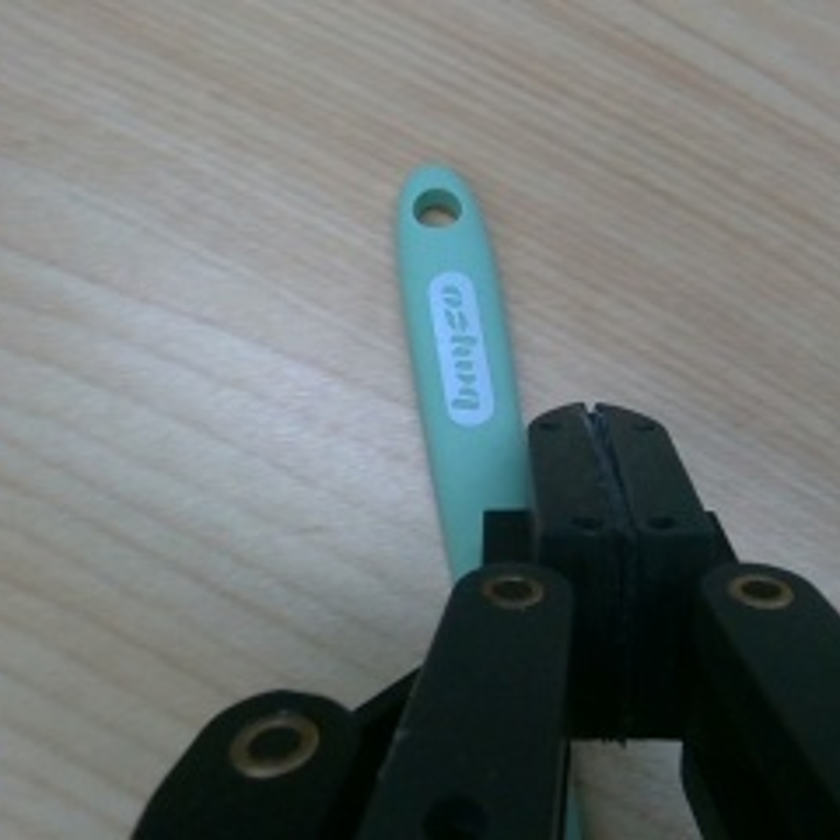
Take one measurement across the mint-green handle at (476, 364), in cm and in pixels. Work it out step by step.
True size: about 1.5 cm
Edges: (414, 375), (511, 359)
Size in the image = sqrt((511 - 414)^2 + (375 - 359)^2) = 98 px
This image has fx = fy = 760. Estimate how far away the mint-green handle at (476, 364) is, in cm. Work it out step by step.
Depth = focal length * true size / size in the image = 760 * 1.5 / 98 = 11.6 cm
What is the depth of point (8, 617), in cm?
10.5
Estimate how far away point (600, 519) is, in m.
0.079
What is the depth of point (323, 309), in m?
0.121
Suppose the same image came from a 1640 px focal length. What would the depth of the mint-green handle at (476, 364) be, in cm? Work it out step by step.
Depth = focal length * true size / size in the image = 1640 * 1.5 / 98 = 25.1 cm
